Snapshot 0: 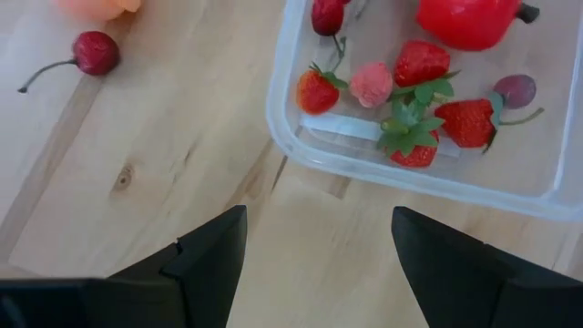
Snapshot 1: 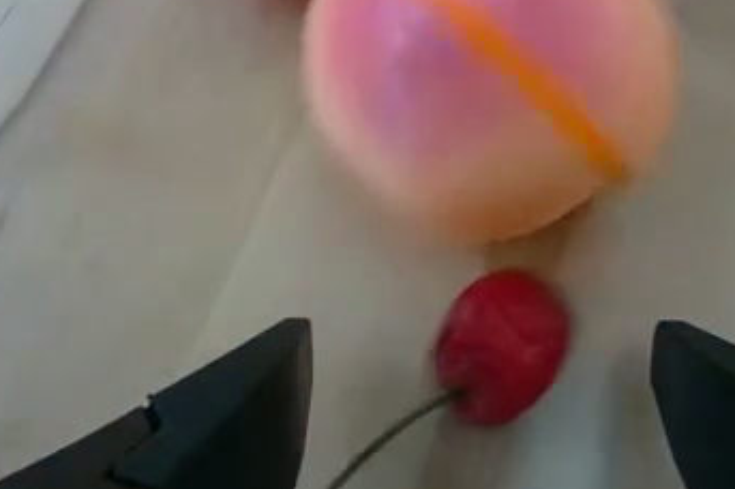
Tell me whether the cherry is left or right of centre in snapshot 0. left
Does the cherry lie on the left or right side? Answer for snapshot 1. right
